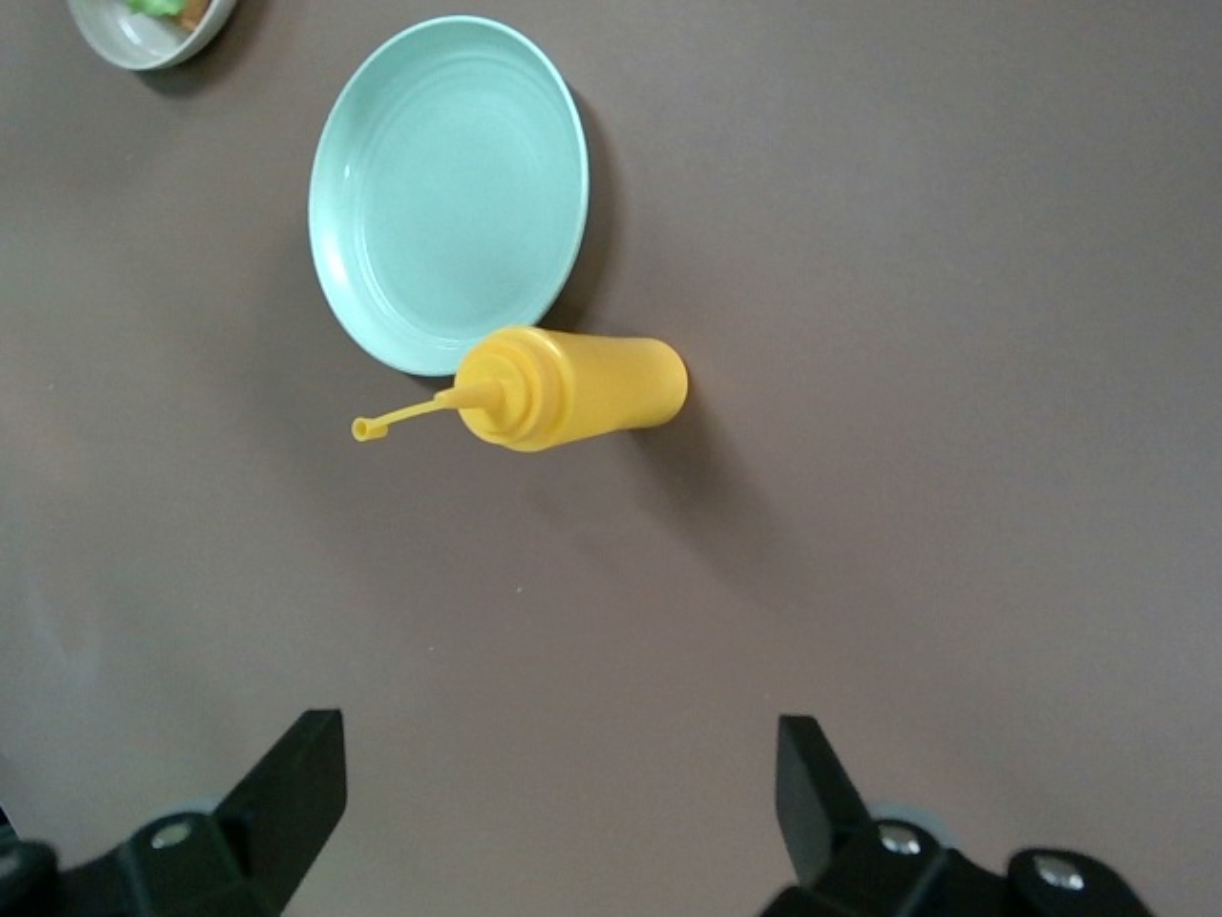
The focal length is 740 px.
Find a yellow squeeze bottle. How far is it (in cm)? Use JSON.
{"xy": [531, 390], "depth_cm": 25.7}
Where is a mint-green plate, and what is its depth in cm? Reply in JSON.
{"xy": [451, 163], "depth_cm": 43.6}
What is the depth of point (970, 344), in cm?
32.7
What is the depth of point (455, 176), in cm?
43.6
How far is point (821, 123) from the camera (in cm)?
34.8
